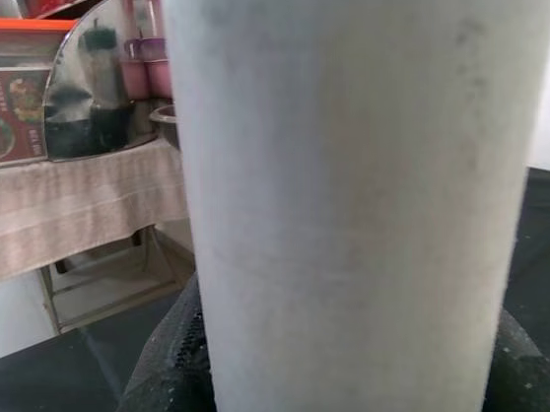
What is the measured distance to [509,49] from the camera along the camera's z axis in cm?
5.1

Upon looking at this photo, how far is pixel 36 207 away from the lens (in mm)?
786

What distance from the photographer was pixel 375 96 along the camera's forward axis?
0.165 ft

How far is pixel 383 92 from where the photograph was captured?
5.0cm

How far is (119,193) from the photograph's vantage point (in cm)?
87.5

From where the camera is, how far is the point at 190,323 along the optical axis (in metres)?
0.071

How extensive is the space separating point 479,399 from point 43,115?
2.862 ft

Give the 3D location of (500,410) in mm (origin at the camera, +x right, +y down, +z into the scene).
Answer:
(36, 32, 62)

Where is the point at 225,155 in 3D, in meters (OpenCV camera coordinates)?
(-0.007, -0.007, 0.057)

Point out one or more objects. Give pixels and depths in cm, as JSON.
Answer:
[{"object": "leg", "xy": [355, 199], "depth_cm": 5.3}]

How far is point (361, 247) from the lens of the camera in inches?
2.16

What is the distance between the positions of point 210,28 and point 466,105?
0.035m

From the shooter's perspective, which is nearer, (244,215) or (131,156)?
(244,215)

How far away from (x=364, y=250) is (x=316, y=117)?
19 millimetres

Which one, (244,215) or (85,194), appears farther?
(85,194)

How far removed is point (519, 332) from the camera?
0.069 m
